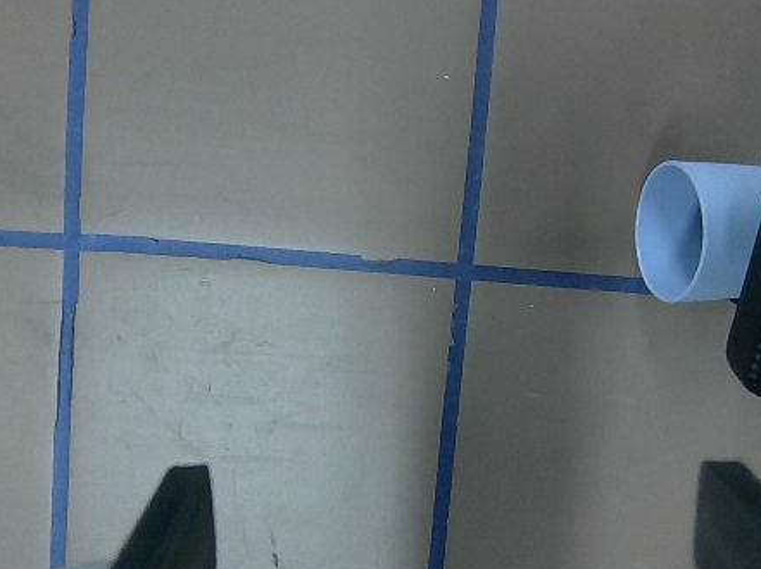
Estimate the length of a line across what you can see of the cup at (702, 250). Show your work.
Physical span: about 7.4 cm
Opposite edges: (700, 301), (708, 163)
Span in pixels = sqrt((708 - 700)^2 + (301 - 163)^2) = 138 px
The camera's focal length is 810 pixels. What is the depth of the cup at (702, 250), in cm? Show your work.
Depth = focal length * physical span / span in pixels = 810 * 7.4 / 138 = 43.4 cm
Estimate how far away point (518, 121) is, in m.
0.482
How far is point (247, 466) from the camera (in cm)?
50.7
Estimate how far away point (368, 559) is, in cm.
51.6
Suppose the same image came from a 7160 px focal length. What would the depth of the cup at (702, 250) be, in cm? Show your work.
Depth = focal length * physical span / span in pixels = 7160 * 7.4 / 138 = 383.9 cm
